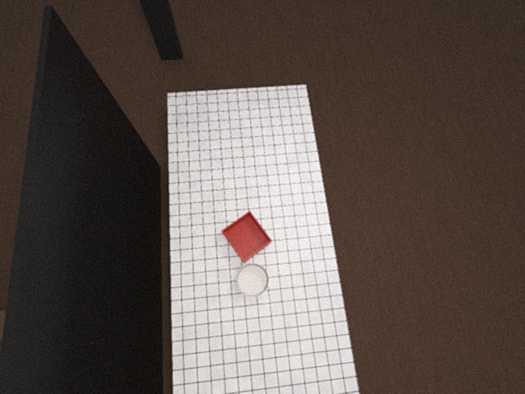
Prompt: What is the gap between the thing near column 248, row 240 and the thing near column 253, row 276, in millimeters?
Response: Approx. 11 mm.

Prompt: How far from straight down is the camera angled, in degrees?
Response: Approx. 18 deg.

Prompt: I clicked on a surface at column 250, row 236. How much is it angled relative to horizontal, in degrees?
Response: Approx. 0 deg.

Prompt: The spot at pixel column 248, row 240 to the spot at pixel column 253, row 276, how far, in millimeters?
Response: Approx. 131 mm.

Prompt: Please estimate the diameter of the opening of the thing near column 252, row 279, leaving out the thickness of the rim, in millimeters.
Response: Approx. 110 mm.

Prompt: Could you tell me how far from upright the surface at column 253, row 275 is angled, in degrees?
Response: Approx. 90 deg.

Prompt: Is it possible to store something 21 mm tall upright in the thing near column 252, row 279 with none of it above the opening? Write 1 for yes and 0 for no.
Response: 1

